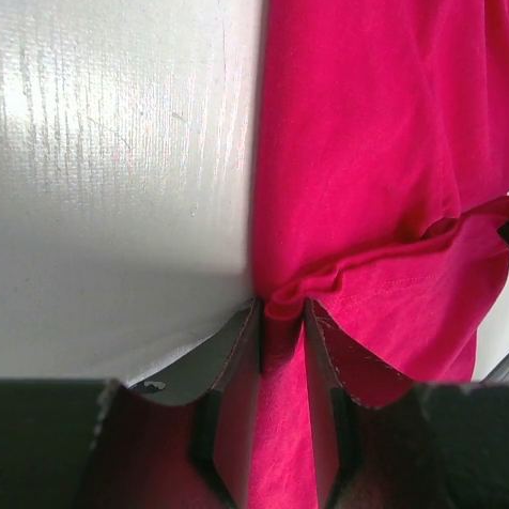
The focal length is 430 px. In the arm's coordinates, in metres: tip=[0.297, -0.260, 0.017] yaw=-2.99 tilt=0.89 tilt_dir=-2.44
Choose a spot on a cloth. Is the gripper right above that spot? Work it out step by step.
Cloth: pixel (412, 108)
Going straight down, the gripper lands at: (276, 315)
Error right in the image: about 0.070 m
Error up in the image: about 0.062 m
Image right, in the arm's axes = (cos(yaw), sin(yaw)) = (cos(-2.99), sin(-2.99)) = (-0.989, -0.151)
Image up, in the arm's axes = (-sin(yaw), cos(yaw)) = (0.151, -0.989)
Move = error right * image right + error up * image up = 0.070 * (-0.989, -0.151) + 0.062 * (0.151, -0.989) = (-0.060, -0.072) m
New position = tip + move = (0.297, -0.260) + (-0.060, -0.072) = (0.237, -0.332) m
Length of the move = sqrt((-0.060)^2 + (-0.072)^2) = 0.094 m
Lined up (within 0.02 m)? 0.094 >= 0.02, so no
